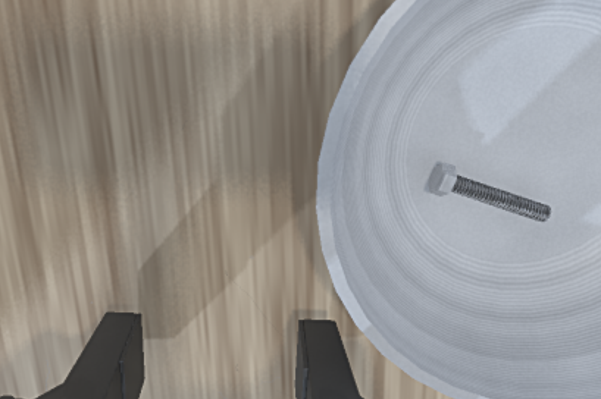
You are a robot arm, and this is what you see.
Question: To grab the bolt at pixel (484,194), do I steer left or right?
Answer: I'm going with right.

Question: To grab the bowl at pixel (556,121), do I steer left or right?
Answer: I'm going with right.

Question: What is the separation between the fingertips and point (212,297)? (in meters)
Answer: I'd put it at 0.015 meters.

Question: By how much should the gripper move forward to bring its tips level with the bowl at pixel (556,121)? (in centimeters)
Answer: Something like 1.0 centimeters.

